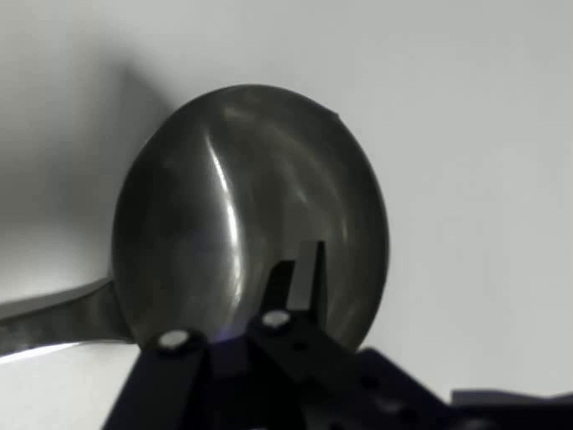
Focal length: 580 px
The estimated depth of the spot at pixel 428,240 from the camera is 311 millimeters.
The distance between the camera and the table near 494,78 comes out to 357 millimeters.
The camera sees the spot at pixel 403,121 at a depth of 291 millimeters.
